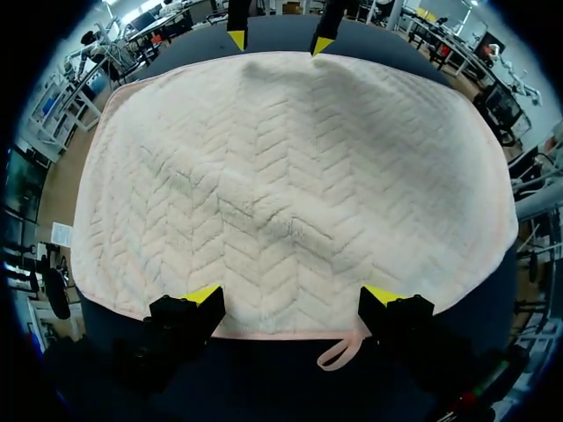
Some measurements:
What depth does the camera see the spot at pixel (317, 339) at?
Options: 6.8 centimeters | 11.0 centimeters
11.0 centimeters

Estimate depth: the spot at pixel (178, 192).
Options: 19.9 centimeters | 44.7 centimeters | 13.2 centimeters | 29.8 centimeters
13.2 centimeters

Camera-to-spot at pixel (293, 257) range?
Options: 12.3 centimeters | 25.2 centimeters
12.3 centimeters

